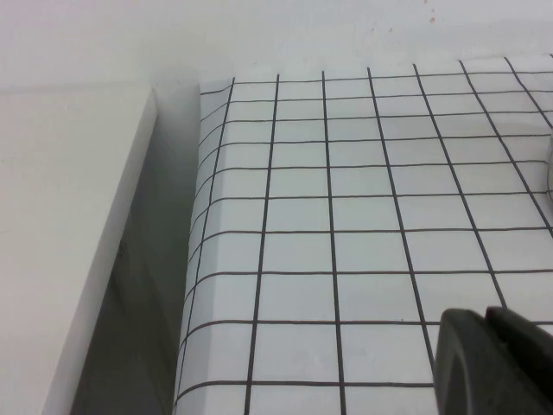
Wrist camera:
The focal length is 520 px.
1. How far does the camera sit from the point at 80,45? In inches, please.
20.6
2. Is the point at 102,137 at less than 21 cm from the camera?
no
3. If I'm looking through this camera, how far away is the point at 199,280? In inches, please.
13.4
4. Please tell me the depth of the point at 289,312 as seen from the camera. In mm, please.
307
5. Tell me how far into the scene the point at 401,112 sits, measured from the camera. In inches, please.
18.5
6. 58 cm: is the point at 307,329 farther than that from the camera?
no
